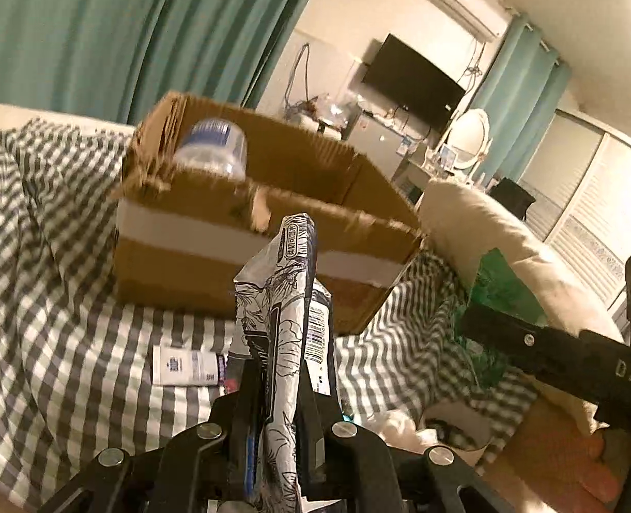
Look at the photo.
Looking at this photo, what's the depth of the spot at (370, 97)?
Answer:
About 213.4 centimetres.
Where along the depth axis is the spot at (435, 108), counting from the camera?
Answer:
I'd estimate 222.7 centimetres.
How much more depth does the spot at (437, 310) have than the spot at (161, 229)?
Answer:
The spot at (437, 310) is farther by 28.3 centimetres.
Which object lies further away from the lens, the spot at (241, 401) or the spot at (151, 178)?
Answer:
The spot at (151, 178) is deeper.
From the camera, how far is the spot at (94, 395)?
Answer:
That's 16.0 centimetres.
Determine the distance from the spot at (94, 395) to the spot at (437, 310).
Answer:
approx 47.0 centimetres
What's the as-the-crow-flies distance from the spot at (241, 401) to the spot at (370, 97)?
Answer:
About 242.8 centimetres apart.
